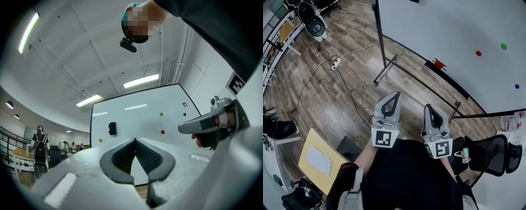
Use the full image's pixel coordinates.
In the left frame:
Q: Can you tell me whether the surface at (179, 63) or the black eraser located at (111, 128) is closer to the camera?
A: The black eraser located at (111, 128).
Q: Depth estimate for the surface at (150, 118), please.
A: 536 mm.
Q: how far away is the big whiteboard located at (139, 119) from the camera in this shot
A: 544 mm.
